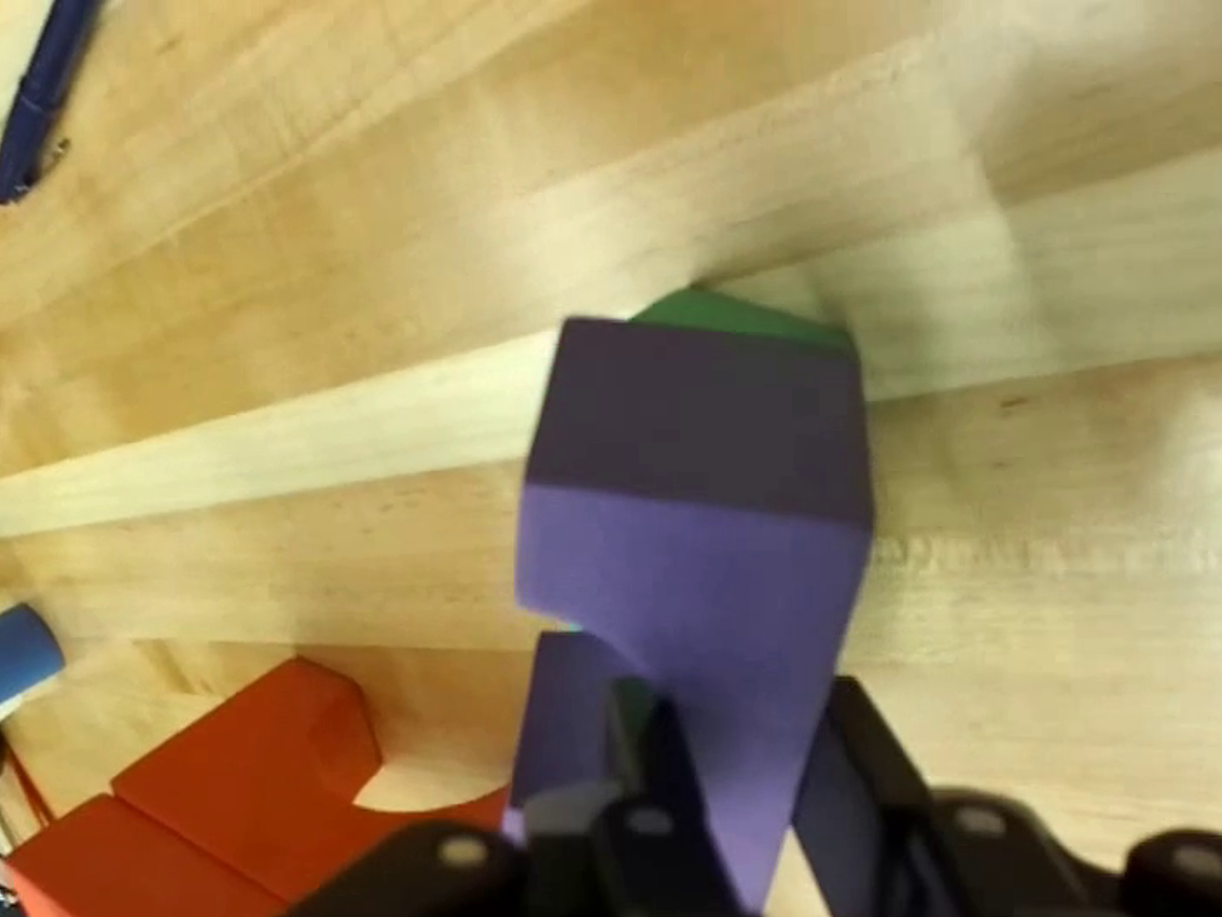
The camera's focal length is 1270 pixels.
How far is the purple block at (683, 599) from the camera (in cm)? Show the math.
True size ≈ 4.0 cm
Edges: (518, 556), (840, 640)
Size in the image = √((840 - 518)² + (640 - 556)²) = 333 px
Depth = focal length · true size / size in the image = 1270 · 4.0 / 333 = 15.3 cm
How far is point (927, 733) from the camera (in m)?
0.247
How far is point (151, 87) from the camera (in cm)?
31.8
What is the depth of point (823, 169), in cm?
20.2
